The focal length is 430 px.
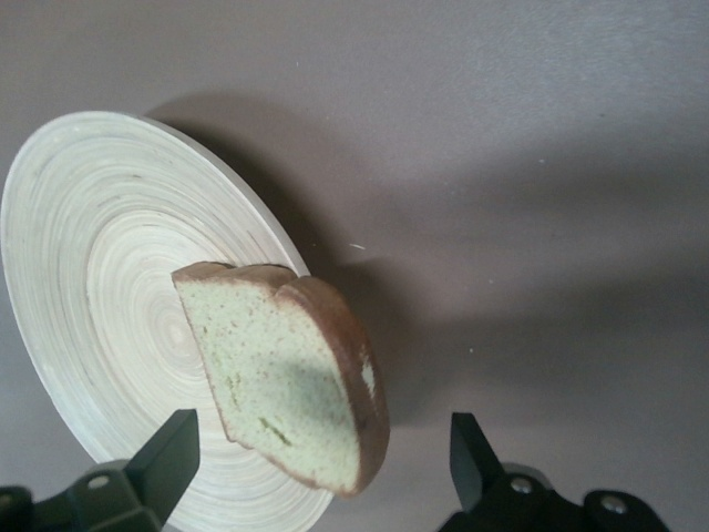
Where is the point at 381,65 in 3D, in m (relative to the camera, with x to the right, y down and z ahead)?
(0.011, -0.093, 0.196)

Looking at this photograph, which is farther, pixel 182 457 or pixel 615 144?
pixel 615 144

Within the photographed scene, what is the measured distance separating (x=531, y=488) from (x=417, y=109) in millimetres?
156

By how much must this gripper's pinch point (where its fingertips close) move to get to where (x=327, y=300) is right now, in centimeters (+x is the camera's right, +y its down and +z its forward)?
(-0.2, -4.6, 1.4)

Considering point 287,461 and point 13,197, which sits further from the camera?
point 13,197

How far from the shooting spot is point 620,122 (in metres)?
0.162

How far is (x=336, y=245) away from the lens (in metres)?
0.235

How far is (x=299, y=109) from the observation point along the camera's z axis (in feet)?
0.724

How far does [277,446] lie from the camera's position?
0.742 feet

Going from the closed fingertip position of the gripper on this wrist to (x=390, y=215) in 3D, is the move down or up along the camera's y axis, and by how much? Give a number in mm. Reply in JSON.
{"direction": "up", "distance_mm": 86}

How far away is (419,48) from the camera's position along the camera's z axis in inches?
7.34

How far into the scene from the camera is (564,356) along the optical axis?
0.648ft

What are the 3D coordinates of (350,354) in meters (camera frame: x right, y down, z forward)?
(-0.003, 0.035, 0.172)

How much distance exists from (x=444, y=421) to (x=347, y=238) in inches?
4.51

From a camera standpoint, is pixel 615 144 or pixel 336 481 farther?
pixel 336 481

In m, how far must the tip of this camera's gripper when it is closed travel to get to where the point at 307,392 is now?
0.032

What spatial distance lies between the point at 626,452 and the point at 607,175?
0.422ft

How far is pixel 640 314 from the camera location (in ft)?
0.585

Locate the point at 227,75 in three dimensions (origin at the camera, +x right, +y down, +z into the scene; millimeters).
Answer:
(-71, -105, 234)

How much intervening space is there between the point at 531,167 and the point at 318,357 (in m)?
0.120

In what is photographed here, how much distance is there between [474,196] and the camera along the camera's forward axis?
19.5cm

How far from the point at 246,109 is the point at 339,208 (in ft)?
0.252

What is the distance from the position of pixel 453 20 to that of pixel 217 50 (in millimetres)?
130

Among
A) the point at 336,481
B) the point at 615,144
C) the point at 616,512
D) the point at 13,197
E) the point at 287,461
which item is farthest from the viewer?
the point at 13,197

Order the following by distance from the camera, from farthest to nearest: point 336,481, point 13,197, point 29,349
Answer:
point 29,349 > point 13,197 > point 336,481

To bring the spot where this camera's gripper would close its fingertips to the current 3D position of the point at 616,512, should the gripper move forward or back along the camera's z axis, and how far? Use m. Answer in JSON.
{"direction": "back", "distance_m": 0.071}

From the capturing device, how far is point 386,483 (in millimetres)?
270
